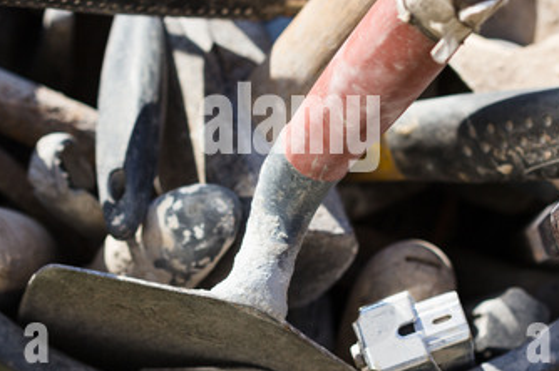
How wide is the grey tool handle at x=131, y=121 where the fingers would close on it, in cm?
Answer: 3.0 cm
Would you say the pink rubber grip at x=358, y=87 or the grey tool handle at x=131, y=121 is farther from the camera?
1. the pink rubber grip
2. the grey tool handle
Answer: 2.
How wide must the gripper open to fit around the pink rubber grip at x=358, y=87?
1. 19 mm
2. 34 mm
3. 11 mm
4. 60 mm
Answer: 2.
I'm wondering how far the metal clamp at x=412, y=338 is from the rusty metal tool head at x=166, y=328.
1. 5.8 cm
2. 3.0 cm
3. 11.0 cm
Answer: 3.
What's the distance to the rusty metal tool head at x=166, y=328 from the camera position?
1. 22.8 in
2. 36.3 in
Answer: 1.
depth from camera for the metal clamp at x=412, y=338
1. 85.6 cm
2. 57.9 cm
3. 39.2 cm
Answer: 2.
